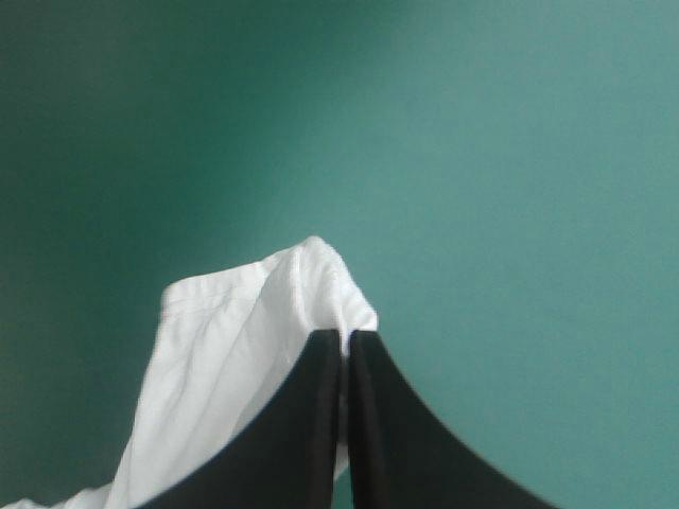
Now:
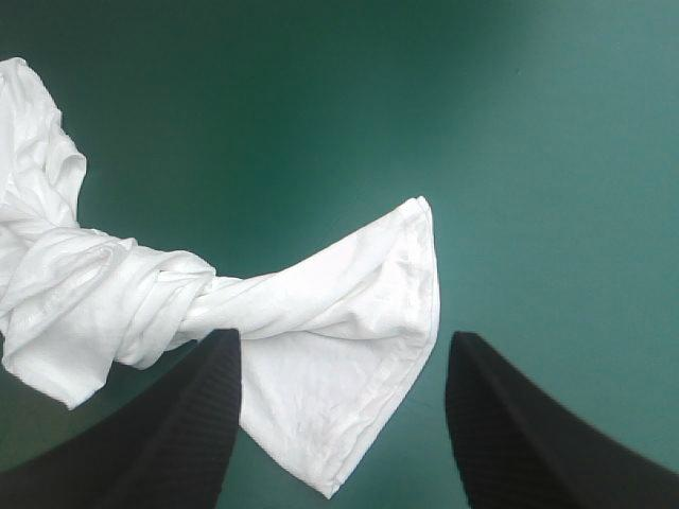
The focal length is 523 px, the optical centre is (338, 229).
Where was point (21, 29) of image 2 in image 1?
out of view
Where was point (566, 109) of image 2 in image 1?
[631, 104]
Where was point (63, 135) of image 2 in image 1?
out of view
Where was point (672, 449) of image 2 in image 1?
out of view
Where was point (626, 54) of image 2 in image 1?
out of view
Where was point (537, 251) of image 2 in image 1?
[573, 338]
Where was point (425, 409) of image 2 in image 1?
out of view
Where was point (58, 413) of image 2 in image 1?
out of view
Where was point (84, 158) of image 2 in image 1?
out of view
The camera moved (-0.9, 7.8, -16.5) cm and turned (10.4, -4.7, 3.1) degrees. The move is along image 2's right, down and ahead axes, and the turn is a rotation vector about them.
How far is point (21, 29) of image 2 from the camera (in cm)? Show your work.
In image 1: out of view, so can't triangulate
Depth ~ 56.3 cm
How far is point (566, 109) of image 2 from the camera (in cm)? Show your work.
In image 1: (631, 104)
Lens distortion: small
Corrected for the turn = (631, 104) rotated by (-10.4, 4.7, -3.1) degrees = (675, 180)
Disparity in x = 675 - 566 = 109 px
Pixels from centre = 675 - 338 = 337 px
Depth = (focal length * move right - pixels from centre * move ahead) / disparity = (523 * (-0.9) - 337 * (-16.5)) / 109 = (-470.7 - (-5560.5)) / 109 = 5089.8 / 109 = 46.7 cm
